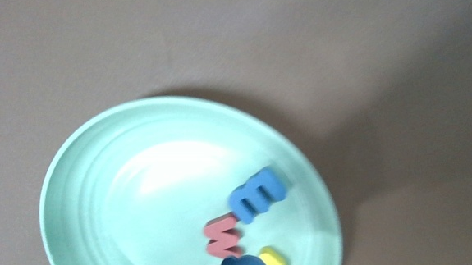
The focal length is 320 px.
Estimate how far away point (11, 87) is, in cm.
20.9
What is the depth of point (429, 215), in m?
0.21
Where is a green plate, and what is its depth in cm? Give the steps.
Position in the image: (135, 184)
Edges: (40, 212), (331, 200)
Size in pixels = √((331 - 40)² + (212 - 200)²) = 291 px
True size ≈ 18.8 cm
Distance from the camera = focal length · true size / size in pixels = 320 · 18.8 / 291 = 20.7 cm
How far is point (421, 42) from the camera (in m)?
0.18
